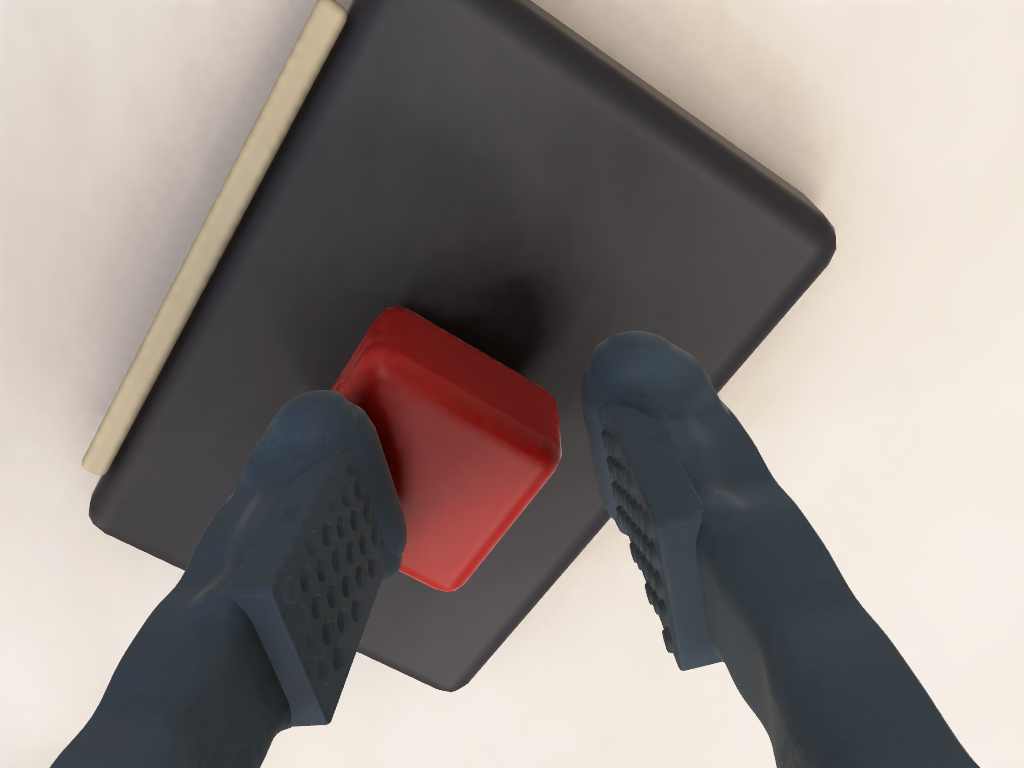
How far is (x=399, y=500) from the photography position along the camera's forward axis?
0.470ft

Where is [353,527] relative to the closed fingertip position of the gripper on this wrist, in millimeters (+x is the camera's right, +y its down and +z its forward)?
(-18, 9, -13)

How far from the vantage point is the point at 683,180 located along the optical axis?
0.148 m

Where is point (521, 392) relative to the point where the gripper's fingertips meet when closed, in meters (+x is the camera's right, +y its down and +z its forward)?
(0.005, -0.009, 0.013)

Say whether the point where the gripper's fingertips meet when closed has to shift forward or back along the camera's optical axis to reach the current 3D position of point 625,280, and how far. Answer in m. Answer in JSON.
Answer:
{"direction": "forward", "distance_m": 0.021}

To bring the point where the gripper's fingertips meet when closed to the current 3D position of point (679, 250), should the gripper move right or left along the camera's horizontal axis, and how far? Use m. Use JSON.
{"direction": "right", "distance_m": 0.031}

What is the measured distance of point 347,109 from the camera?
0.144 m

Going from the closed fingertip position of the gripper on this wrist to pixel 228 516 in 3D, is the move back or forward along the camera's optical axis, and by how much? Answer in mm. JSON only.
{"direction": "back", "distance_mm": 19}

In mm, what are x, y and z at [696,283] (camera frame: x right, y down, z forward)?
(32, -17, 157)

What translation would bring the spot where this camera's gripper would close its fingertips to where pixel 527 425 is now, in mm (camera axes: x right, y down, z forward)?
(6, -4, 5)

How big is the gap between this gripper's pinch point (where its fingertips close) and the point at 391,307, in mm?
31

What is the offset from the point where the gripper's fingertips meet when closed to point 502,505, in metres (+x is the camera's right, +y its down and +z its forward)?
(0.002, 0.009, 0.008)

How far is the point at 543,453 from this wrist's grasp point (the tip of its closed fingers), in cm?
0.9

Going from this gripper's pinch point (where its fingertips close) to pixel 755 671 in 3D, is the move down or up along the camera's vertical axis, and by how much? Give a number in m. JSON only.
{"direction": "down", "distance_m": 0.017}

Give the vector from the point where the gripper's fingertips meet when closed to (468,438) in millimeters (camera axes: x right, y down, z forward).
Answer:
(-3, -2, 3)

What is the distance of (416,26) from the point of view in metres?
0.138

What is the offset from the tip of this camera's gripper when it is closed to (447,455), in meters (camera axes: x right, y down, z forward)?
(-0.007, 0.001, 0.004)

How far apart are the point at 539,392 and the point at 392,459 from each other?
0.028m

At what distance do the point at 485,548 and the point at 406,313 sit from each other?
0.131 ft

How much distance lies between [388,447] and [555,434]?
26 millimetres
